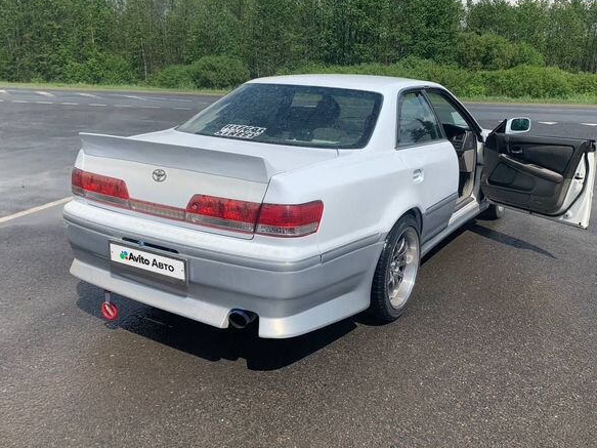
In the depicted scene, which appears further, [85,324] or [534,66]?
[534,66]

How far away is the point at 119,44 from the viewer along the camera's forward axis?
51.5 meters

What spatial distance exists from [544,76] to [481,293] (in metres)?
37.3

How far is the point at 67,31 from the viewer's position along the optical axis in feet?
161

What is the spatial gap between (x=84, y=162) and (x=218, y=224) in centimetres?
109

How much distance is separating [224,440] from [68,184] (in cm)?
595

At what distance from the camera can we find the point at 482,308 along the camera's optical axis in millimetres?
3824

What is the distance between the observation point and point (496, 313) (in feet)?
12.3

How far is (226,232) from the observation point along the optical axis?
2.71 metres

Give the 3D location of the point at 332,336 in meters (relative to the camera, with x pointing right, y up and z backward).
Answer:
(0.21, -0.71, -3.40)

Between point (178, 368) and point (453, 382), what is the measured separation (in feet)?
4.89

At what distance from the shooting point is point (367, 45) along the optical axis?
47534 mm

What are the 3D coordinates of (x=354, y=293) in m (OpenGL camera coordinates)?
(0.32, -0.40, -3.09)

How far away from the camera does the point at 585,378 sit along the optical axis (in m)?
2.93

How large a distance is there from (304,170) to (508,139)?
270 cm

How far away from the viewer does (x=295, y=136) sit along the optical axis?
346 centimetres

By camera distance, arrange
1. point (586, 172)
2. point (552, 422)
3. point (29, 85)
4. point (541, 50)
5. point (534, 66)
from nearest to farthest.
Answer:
point (552, 422)
point (586, 172)
point (29, 85)
point (534, 66)
point (541, 50)

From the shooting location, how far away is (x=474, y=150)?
16.3 ft

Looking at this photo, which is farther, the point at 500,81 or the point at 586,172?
the point at 500,81

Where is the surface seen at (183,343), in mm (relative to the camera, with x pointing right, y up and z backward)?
(-684, -716, -3277)

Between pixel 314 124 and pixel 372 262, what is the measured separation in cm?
101

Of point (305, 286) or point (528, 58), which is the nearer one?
point (305, 286)

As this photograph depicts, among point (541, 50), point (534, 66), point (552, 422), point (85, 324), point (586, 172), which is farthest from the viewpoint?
point (541, 50)
